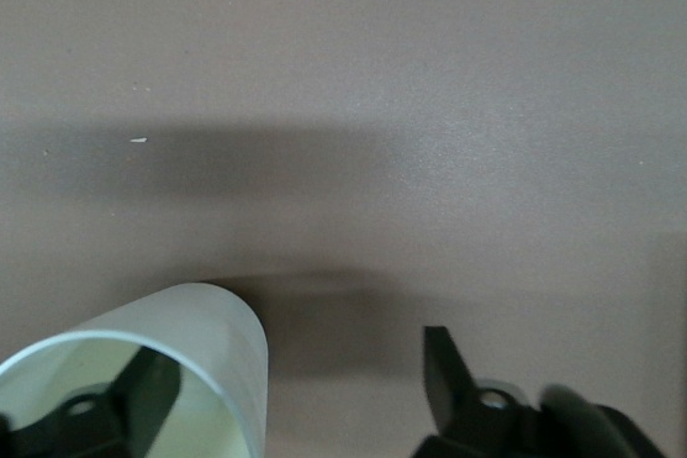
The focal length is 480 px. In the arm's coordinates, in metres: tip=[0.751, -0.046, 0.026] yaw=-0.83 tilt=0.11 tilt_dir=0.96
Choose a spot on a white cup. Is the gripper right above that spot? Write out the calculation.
White cup: pixel (197, 324)
Going straight down, the gripper lands at: (305, 312)
Offset right in the image ≈ -0.027 m
Offset up in the image ≈ 0.015 m (measured parallel to the ground, though from here the point appears below the landing spot)
Image right, in the arm's axes = (cos(yaw), sin(yaw)) = (cos(-0.83), sin(-0.83)) = (0.675, -0.738)
Image up, in the arm's axes = (-sin(yaw), cos(yaw)) = (0.738, 0.675)
Move = offset right × image right + offset up × image up = -0.027 × (0.675, -0.738) + 0.015 × (0.738, 0.675) = (-0.007, 0.030) m
New position = tip + move = (0.751, -0.046) + (-0.007, 0.030) = (0.744, -0.016) m
Distance to move = √((-0.007)² + 0.030²) = 0.031 m
Lined up (within 0.02 m)? 0.031 ≥ 0.02, so no
